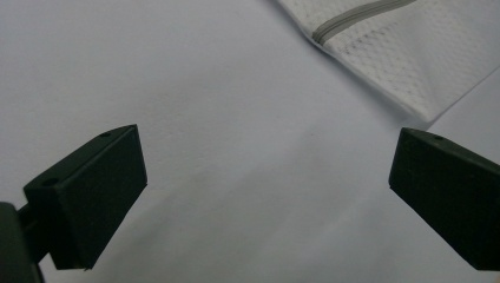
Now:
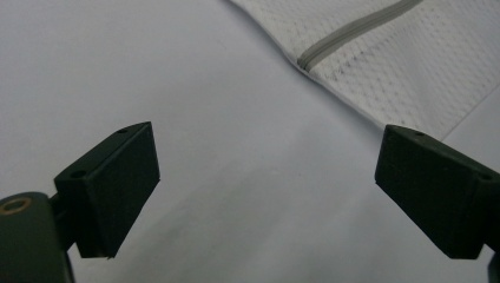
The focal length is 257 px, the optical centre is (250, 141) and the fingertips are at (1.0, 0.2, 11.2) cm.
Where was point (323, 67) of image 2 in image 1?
[337, 41]
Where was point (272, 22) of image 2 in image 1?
out of view
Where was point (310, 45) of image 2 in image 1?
[325, 20]
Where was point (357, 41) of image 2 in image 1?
[369, 21]
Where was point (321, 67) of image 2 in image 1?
[335, 41]
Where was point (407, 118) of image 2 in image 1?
[413, 89]
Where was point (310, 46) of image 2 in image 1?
[325, 21]
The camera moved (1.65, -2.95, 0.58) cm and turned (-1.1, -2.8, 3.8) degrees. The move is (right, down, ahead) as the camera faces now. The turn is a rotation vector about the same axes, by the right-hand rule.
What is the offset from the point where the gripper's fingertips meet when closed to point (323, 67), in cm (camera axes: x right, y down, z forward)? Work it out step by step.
In image 1: (337, 41)
Lens distortion: small
Without the rotation = (337, 41) rotated by (1.1, 2.8, -3.8) degrees = (345, 27)
Shift in y = 27 - 67 = -40 px
Pixels from centre = 27 - 141 = -114 px
Depth = (focal length × move down - pixels from centre × move ahead) / shift = (257 × (-2.95) - (-114) × 0.58) / (-40) = (-758.15 - (-66.12)) / (-40) = -692.03 / (-40) = 17.3 cm
Right of the camera = (x - centre x) × depth / focal length = (323 - 250) × 17.3 / 257 = 4.9 cm
Down from the camera = (y - centre y) × depth / focal length = (67 - 141) × 17.3 / 257 = -5.0 cm
From the fingertips = (right, down, depth) - fingertips = (4.9, -5.0, 17.3) - (1.0, 0.2, 11.2) = (3.9, -5.2, 6.1) cm
Between the fingers? no
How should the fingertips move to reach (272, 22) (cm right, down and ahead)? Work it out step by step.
In image 1: out of view, so can't triangulate
Estimated depth ≈ 19.0 cm
Right of the camera = (x - centre x) × depth / focal length = (272 - 250) × 19.0 / 257 = 1.6 cm
Down from the camera = (y - centre y) × depth / focal length = (22 - 141) × 19.0 / 257 = -8.8 cm
From the fingertips = (right, down, depth) - fingertips = (1.6, -8.8, 19.0) - (1.0, 0.2, 11.2) = (0.6, -9.0, 7.8) cm
Between the fingers? no
